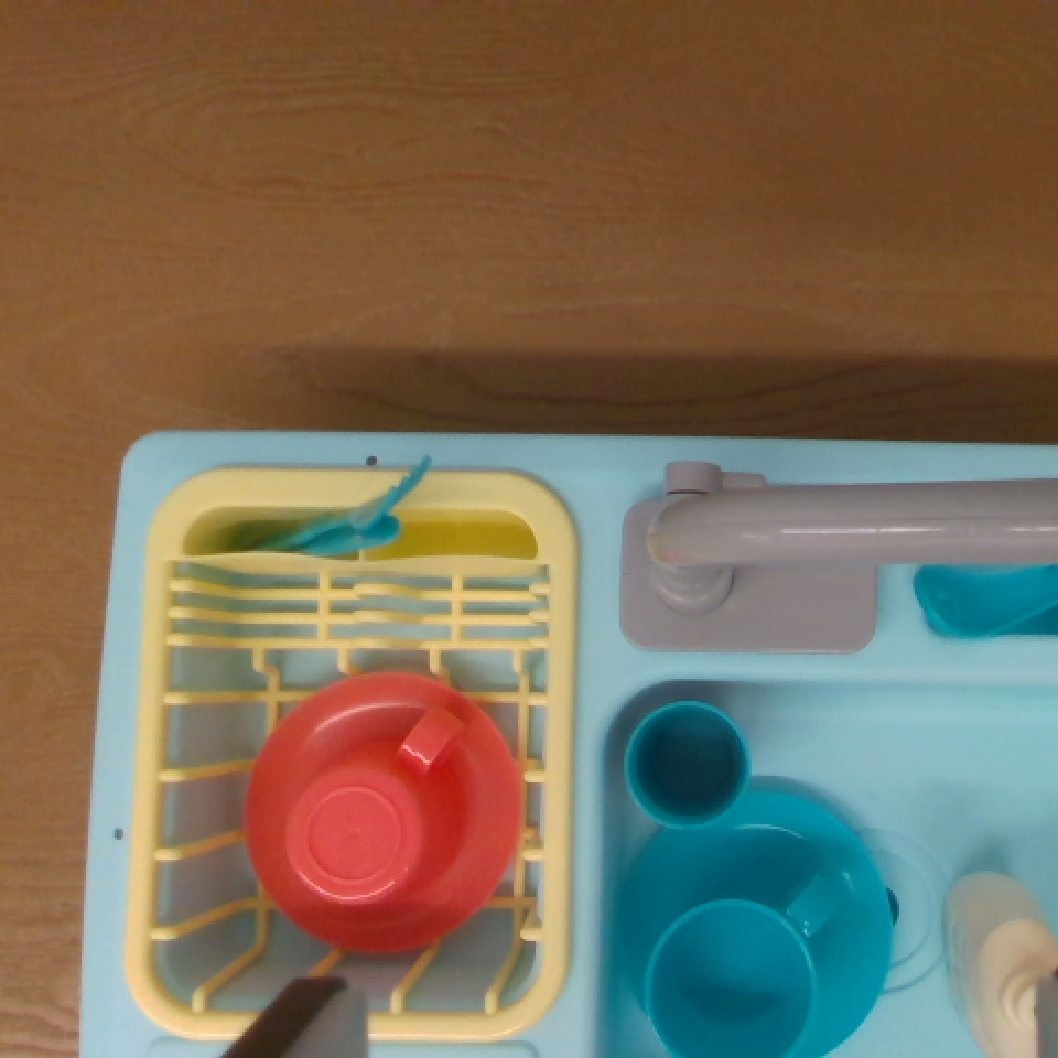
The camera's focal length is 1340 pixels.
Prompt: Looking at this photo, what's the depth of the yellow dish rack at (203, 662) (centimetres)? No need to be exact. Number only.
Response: 47

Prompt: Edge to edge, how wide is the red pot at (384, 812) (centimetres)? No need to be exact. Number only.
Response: 10

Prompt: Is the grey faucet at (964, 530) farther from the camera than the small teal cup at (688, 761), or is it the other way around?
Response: small teal cup

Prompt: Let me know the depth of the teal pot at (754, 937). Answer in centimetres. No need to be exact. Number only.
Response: 49

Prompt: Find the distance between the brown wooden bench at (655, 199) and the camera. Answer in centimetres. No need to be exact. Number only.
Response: 57

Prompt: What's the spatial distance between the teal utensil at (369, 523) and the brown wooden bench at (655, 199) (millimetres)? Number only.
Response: 221

